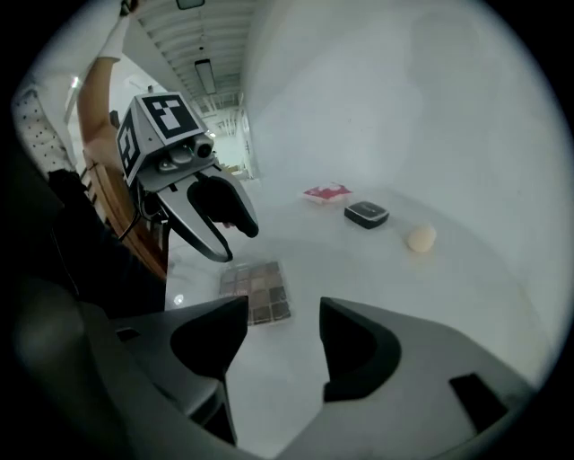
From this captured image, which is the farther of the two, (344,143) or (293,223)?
(344,143)

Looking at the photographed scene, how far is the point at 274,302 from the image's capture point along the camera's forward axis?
130 mm

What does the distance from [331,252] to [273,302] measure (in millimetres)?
102

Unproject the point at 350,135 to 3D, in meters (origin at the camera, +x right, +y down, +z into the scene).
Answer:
(0.224, -0.326, 0.386)

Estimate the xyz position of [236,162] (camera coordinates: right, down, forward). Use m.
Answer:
(-1.663, -2.222, 4.060)

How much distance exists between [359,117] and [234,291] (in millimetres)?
550

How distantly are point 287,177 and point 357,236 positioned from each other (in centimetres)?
42.3

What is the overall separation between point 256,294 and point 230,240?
12.5cm

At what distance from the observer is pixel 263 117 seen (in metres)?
1.157

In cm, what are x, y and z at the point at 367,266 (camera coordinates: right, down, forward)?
(10.2, 4.7, 15.0)

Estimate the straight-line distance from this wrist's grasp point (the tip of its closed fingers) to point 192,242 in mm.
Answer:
89

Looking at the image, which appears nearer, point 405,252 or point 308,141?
point 405,252

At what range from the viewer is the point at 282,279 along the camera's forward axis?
15.3cm

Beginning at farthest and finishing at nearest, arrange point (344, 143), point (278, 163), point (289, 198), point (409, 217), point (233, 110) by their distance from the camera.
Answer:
point (233, 110) > point (278, 163) > point (344, 143) > point (289, 198) > point (409, 217)

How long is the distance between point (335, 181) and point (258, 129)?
154.0cm

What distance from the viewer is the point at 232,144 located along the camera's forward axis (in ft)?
12.413

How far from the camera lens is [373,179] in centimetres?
36.9

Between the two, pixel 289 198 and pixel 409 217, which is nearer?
pixel 409 217

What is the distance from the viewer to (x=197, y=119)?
118 millimetres

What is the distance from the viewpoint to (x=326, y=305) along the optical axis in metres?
0.079

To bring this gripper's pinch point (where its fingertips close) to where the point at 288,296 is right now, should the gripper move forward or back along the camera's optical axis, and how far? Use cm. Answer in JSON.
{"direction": "forward", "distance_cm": 2.8}

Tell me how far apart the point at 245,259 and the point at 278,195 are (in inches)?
9.42

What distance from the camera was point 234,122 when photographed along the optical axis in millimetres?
3292

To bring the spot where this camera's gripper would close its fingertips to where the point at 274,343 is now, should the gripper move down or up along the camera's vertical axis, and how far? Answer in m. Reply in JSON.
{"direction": "down", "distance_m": 0.048}

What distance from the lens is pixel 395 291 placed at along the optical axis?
0.379 feet

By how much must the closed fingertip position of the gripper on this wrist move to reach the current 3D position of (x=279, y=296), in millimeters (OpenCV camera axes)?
(0, 20, 29)

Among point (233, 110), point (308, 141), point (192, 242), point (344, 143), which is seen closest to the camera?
point (192, 242)
